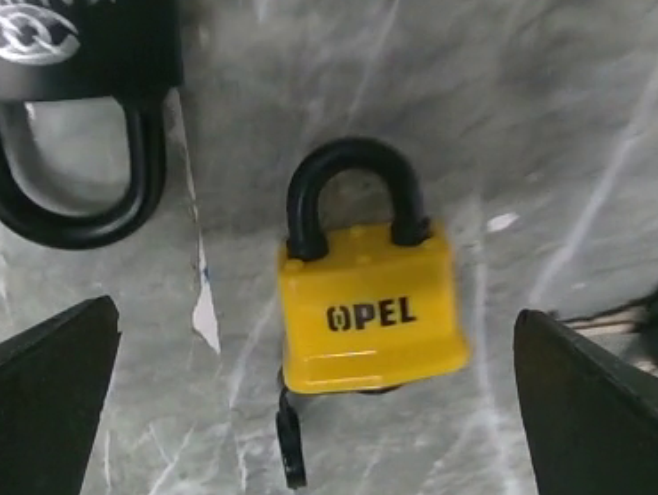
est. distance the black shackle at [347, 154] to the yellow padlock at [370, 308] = 38 millimetres
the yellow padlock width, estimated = 43 millimetres
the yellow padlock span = 63 millimetres
